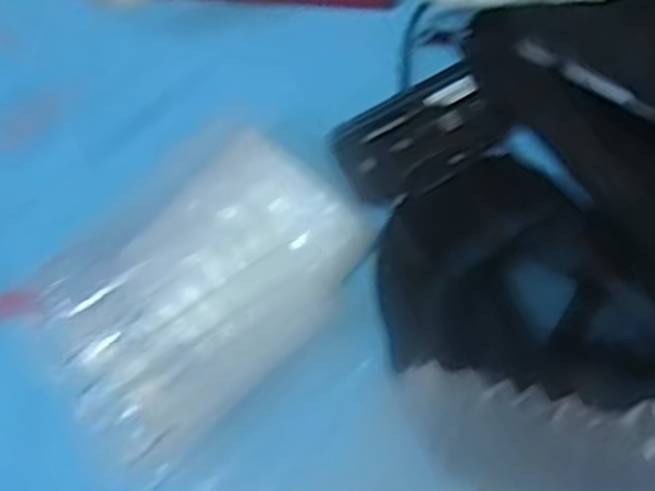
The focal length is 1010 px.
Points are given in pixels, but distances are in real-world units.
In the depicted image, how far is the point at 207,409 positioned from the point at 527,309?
181 mm

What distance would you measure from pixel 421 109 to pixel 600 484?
225 millimetres

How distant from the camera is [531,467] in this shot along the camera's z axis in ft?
1.66

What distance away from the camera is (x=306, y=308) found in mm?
567

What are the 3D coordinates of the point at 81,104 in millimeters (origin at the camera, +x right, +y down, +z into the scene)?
(-153, -91, 673)

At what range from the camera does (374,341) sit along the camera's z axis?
1.853ft

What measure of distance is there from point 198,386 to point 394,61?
0.749 ft

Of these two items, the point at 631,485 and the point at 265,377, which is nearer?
the point at 631,485

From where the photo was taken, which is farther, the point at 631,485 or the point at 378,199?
the point at 378,199

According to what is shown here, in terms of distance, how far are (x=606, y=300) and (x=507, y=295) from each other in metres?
0.06

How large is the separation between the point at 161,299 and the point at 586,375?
9.36 inches

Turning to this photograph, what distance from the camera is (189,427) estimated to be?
0.57m

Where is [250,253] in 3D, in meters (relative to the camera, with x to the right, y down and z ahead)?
(-0.041, 0.003, 0.582)

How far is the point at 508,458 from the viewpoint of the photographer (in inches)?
20.14

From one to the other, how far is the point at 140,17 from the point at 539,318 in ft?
1.05

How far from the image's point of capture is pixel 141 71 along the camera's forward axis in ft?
2.21

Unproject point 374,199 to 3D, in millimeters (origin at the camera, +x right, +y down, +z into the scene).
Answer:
(27, -27, 590)

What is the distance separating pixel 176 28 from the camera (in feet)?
2.19

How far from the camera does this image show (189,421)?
568mm

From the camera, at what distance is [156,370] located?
0.57m
